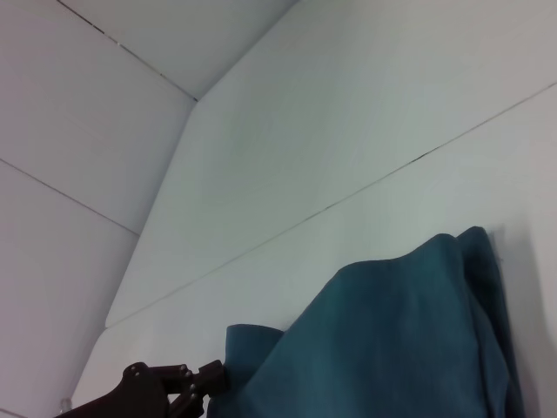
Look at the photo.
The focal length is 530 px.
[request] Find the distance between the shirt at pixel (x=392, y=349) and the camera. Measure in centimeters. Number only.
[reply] 30.0
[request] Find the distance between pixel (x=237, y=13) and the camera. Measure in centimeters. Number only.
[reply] 104.6
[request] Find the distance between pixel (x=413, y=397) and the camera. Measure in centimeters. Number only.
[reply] 27.9
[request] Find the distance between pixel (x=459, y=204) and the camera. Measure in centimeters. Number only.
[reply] 38.6
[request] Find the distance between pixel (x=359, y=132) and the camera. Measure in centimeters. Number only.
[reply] 56.2
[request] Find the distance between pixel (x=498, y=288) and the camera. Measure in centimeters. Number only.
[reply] 31.3
